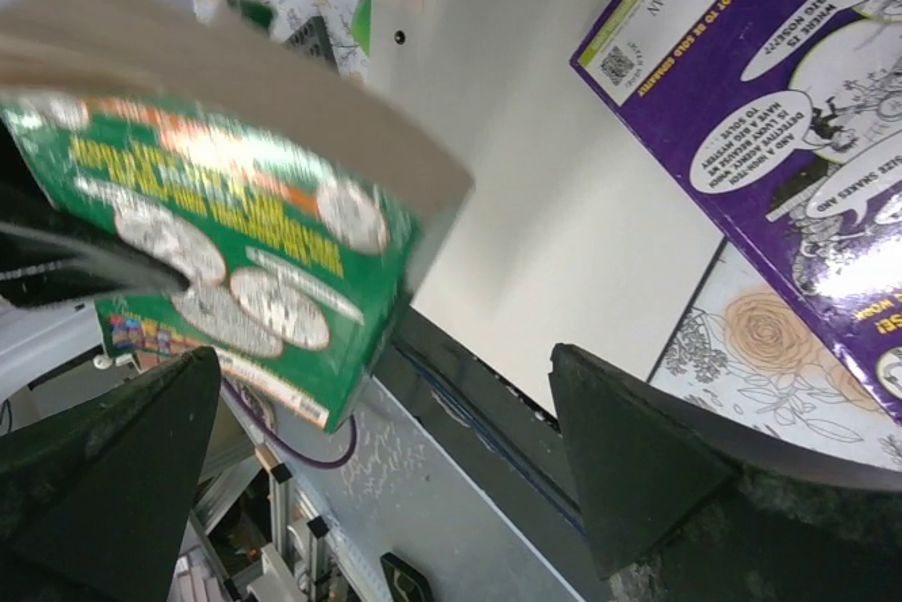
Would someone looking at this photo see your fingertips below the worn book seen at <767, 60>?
yes
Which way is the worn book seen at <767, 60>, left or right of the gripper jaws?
right
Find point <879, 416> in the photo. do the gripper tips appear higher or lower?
higher
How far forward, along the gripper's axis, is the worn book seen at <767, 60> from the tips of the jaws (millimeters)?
110 mm
